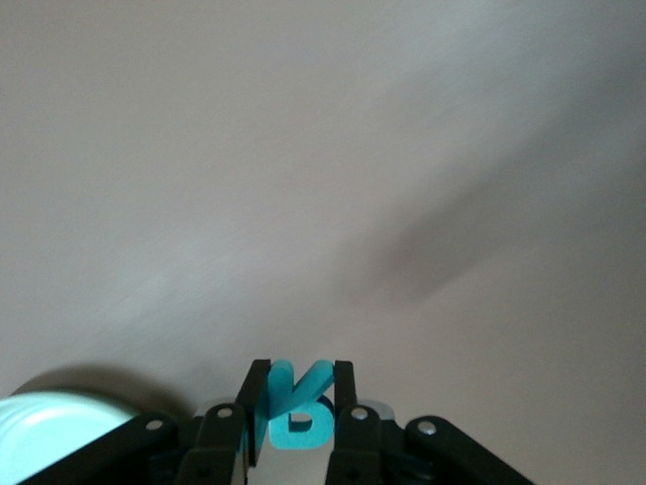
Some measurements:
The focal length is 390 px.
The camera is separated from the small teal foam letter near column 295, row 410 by 14 centimetres.
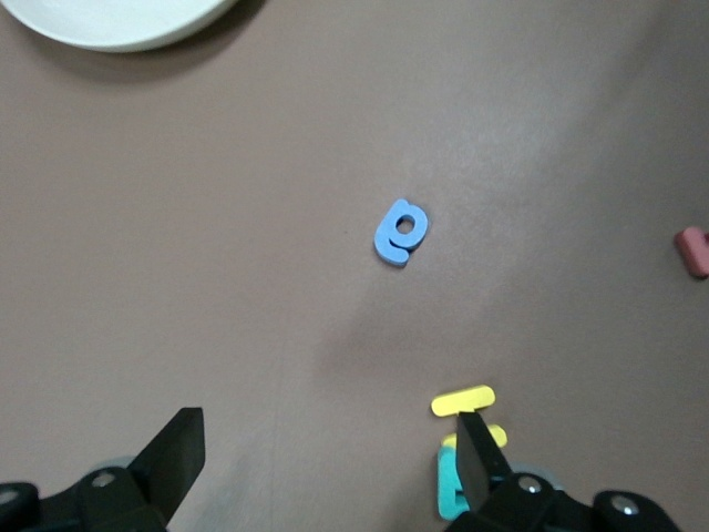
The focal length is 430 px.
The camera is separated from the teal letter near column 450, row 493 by 20 centimetres.
